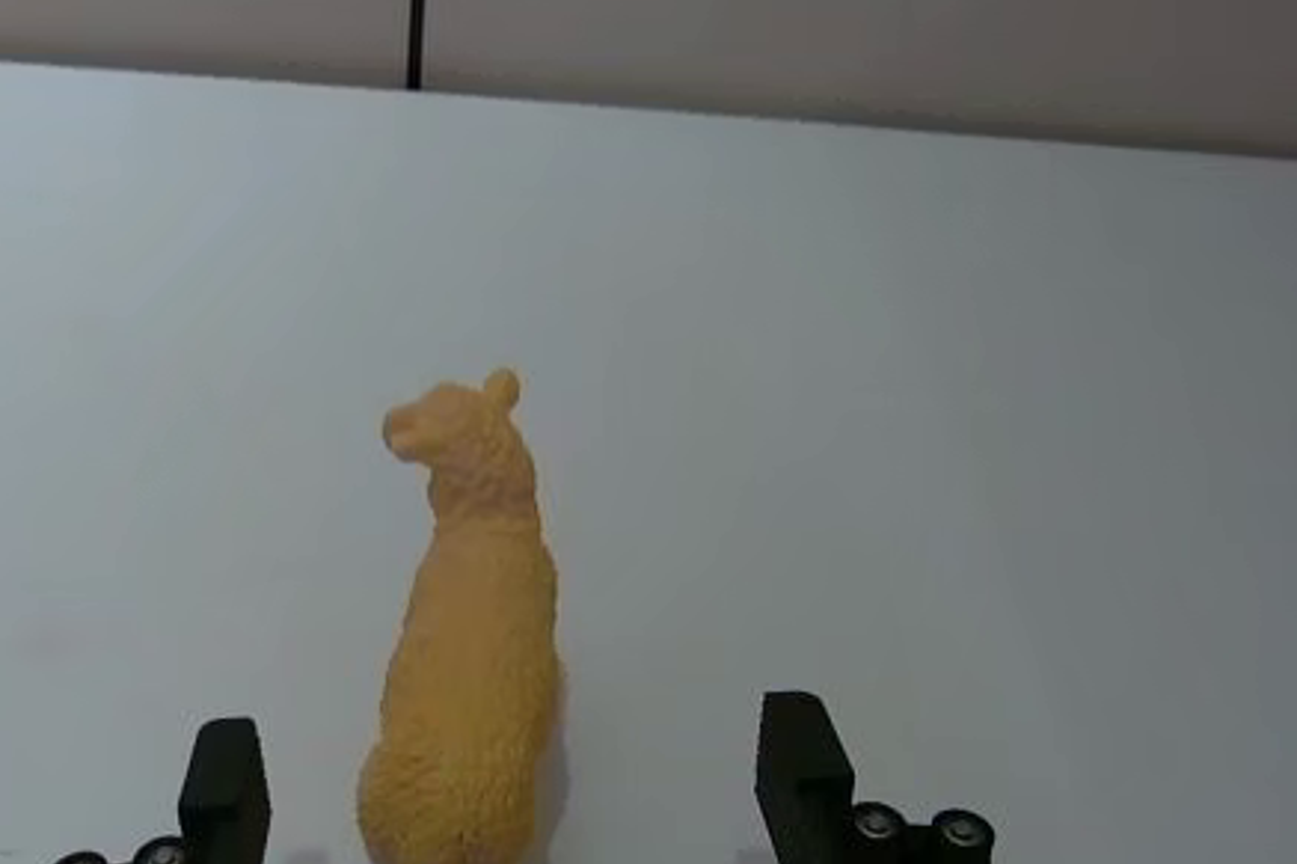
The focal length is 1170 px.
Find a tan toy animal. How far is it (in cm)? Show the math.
Pixel: (473, 642)
Edges: (386, 671), (561, 683)
Span in pixels = sqrt((561 - 386)**2 + (683 - 671)**2) = 175 px
Physical span ~ 2.7 cm
Depth = focal length * physical span / span in pixels = 1170 * 2.7 / 175 = 18.1 cm
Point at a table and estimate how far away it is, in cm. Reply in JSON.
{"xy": [1022, 375], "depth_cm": 31.2}
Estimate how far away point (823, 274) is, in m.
0.334
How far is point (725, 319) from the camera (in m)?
0.319
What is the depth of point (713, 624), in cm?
25.2
